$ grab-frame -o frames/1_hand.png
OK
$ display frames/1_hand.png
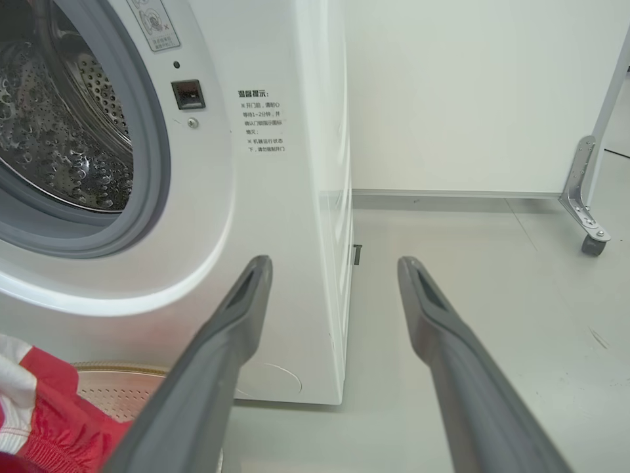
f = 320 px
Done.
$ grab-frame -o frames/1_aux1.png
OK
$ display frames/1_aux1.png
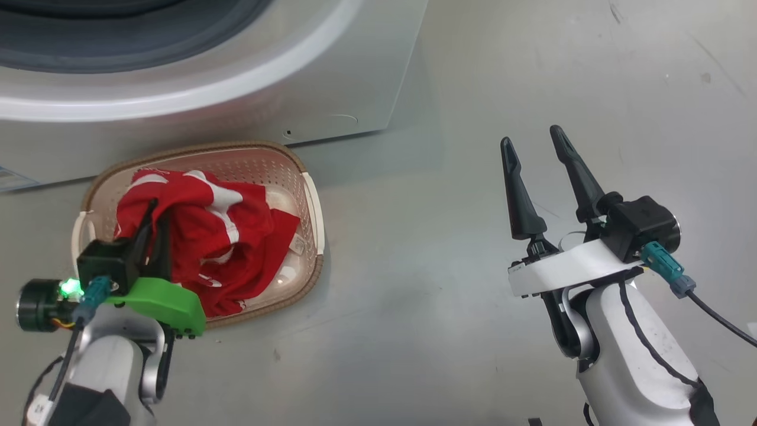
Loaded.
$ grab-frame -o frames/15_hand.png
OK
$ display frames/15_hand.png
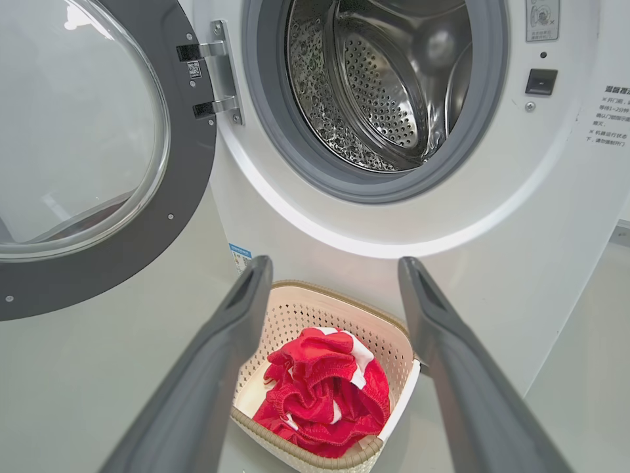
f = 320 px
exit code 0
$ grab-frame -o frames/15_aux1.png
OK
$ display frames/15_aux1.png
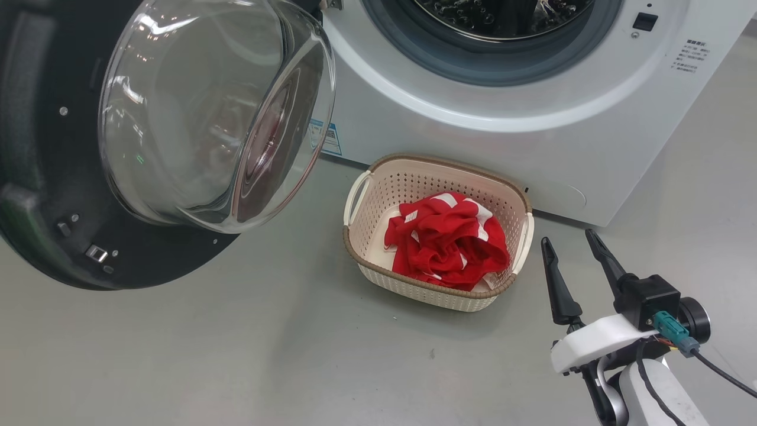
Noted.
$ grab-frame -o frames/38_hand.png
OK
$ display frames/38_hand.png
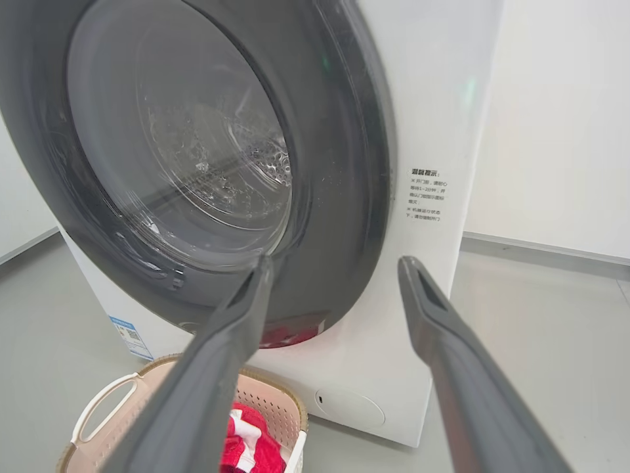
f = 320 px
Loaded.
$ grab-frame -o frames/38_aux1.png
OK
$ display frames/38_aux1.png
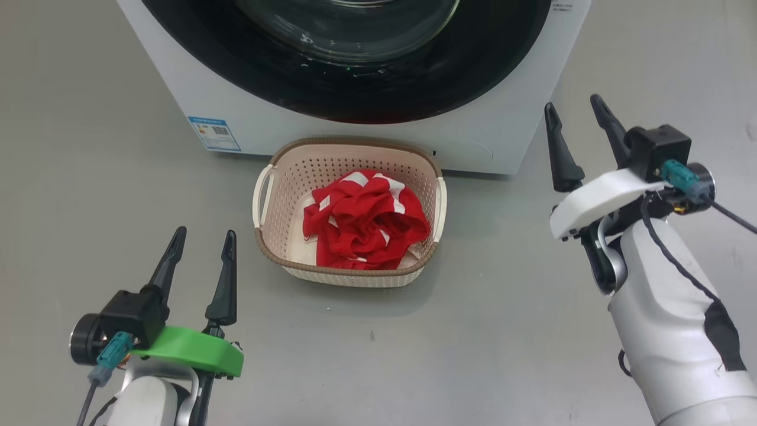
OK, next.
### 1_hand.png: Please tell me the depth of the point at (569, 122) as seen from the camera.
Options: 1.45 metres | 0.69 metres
0.69 metres

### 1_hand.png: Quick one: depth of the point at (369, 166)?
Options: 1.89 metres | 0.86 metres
0.86 metres

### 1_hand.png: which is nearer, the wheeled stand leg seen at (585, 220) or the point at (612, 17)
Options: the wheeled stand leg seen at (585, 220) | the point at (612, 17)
the point at (612, 17)

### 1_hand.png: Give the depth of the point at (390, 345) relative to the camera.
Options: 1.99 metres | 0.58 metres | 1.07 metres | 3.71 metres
0.58 metres

